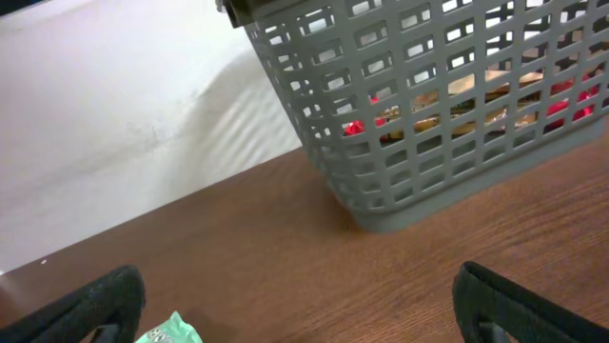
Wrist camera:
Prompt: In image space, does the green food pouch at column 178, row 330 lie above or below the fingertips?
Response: Below.

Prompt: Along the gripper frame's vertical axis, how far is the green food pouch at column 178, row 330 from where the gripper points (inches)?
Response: 7.8 inches down.

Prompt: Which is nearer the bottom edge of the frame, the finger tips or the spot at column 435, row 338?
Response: The spot at column 435, row 338.

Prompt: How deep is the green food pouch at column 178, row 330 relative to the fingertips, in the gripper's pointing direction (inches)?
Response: 5.1 inches.

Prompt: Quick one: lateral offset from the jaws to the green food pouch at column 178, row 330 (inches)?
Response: 4.9 inches to the left.

